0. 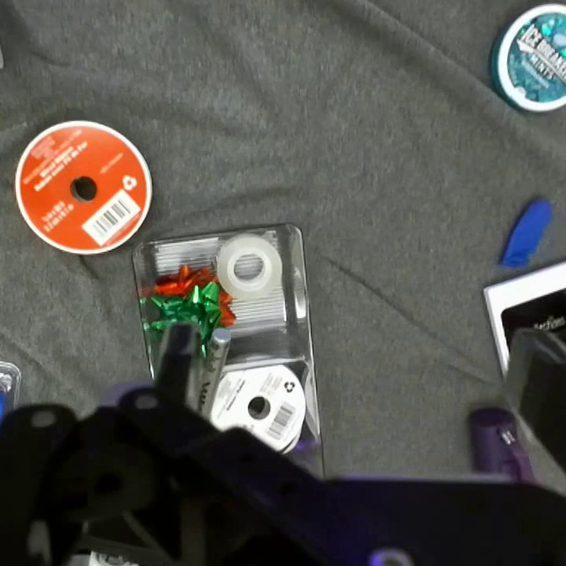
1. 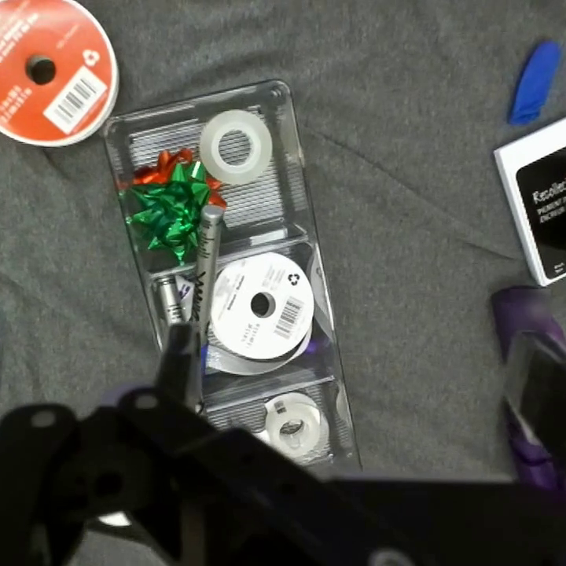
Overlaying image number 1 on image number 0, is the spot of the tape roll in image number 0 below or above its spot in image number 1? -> Below.
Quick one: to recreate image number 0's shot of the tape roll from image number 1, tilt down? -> No.
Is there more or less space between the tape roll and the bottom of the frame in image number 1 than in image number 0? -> More.
